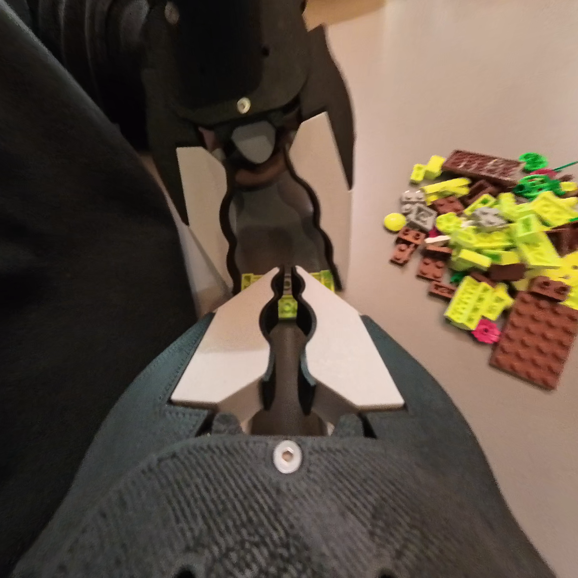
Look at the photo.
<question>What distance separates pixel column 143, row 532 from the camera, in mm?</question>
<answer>41 mm</answer>
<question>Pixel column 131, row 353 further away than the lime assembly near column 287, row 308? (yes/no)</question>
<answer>no</answer>
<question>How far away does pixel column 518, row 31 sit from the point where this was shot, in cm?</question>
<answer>25.0 cm</answer>
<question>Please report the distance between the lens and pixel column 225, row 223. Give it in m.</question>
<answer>0.150 m</answer>
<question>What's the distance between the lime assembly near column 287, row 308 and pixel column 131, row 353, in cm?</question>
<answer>9.4 cm</answer>
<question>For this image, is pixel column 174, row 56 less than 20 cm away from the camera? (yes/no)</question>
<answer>yes</answer>
